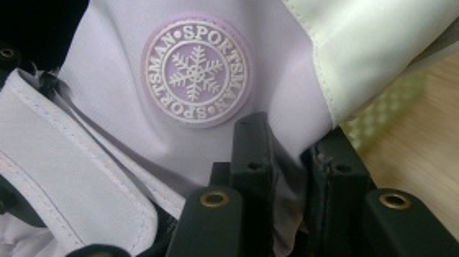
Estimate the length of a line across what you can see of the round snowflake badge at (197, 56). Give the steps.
Actual span ≈ 2.5 cm
Edge pixels: (197, 20), (197, 123)
Apparent span = 123 - 20 = 103 px
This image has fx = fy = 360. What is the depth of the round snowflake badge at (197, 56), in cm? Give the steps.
Depth = focal length * actual span / apparent span = 360 * 2.5 / 103 = 8.7 cm
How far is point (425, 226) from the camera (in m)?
0.063
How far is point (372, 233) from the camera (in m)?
0.067
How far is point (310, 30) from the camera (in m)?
0.084
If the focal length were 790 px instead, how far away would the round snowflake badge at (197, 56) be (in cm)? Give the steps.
Depth = focal length * actual span / apparent span = 790 * 2.5 / 103 = 19.2 cm
